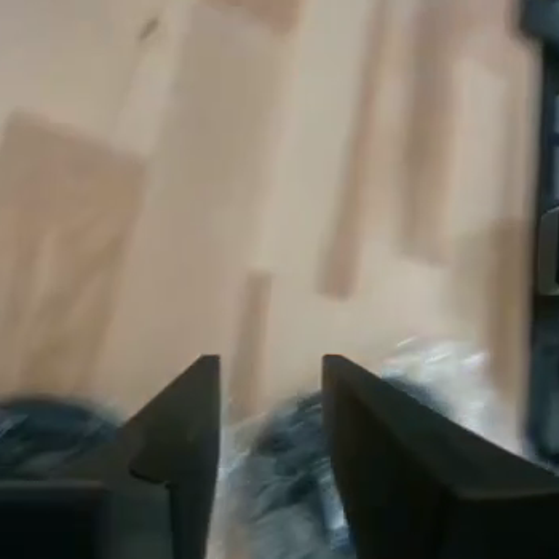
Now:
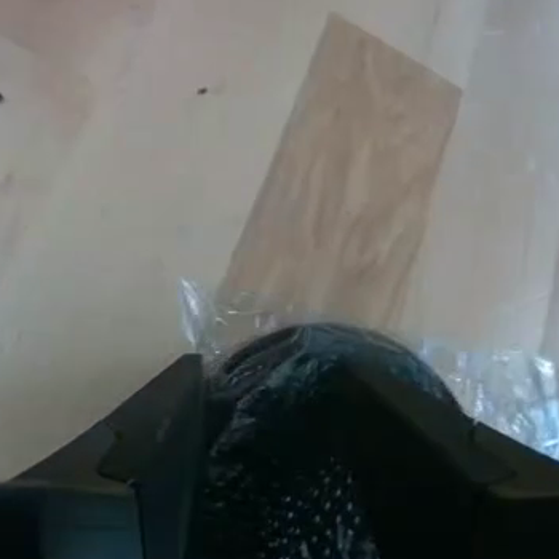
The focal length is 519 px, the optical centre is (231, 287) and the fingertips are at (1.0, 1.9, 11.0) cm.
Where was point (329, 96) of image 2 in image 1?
[12, 195]
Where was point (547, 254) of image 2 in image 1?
[234, 300]
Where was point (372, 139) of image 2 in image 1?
[57, 228]
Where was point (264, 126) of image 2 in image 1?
out of view
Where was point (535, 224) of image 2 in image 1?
[224, 272]
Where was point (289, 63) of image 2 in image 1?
out of view
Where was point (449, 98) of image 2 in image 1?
[134, 172]
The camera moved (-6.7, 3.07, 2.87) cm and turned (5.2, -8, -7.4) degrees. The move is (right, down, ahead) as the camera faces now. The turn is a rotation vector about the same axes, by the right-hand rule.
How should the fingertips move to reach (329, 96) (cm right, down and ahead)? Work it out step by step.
Match in image 1: (12, 195)
Lens distortion: small
With the camera's turn undone = (12, 195) rotated by (-5.2, 8, 7.4) degrees = (105, 225)
Parallax in x = 105 - 329 = -224 px
Pixels from centre = 105 - 231 = -126 px
Depth = (focal length * move right - pixels from centre * move ahead) / parallax = (519 * (-6.7) - (-126) * 2.87) / (-224) = (-3477.3 - (-361.62)) / (-224) = -3115.68 / (-224) = 13.9 cm
Right of the camera = (x - centre x) * depth / focal length = (329 - 231) * 13.9 / 519 = 2.6 cm
Down from the camera = (y - centre y) * depth / focal length = (96 - 287) * 13.9 / 519 = -5.1 cm
From the fingertips = (right, down, depth) - fingertips = (2.6, -5.1, 13.9) - (1.0, 1.9, 11.0) = (1.6, -7.0, 2.9) cm
Would the fingertips close on that exact spot? no
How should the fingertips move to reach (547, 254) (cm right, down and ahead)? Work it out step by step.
Match in image 1: (234, 300)
Lens distortion: small
With the camera's turn undone = (234, 300) rotated by (-5.2, 8, 7.4) degrees = (302, 353)
Parallax in x = 302 - 547 = -245 px
Pixels from centre = 302 - 231 = 71 px
Depth = (focal length * move right - pixels from centre * move ahead) / parallax = (519 * (-6.7) - 71 * 2.87) / (-245) = (-3477.3 - 203.77) / (-245) = -3681.07 / (-245) = 15.0 cm
Right of the camera = (x - centre x) * depth / focal length = (547 - 231) * 15.0 / 519 = 9.1 cm
Down from the camera = (y - centre y) * depth / focal length = (254 - 287) * 15.0 / 519 = -1.0 cm
From the fingertips = (right, down, depth) - fingertips = (9.1, -1.0, 15.0) - (1.0, 1.9, 11.0) = (8.1, -2.9, 4.0) cm
Would the fingertips close on that exact spot? no
